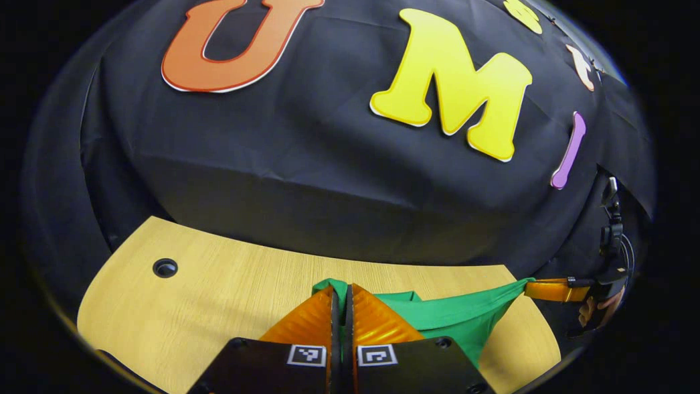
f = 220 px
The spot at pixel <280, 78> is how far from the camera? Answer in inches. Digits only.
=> 11.0
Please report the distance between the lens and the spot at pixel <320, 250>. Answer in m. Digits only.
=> 0.440
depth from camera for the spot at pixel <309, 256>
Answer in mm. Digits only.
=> 421
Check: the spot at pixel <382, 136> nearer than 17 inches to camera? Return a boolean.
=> true
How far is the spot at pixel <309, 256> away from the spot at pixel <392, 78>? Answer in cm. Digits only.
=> 40.9
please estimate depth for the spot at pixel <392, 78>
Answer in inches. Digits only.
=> 11.5
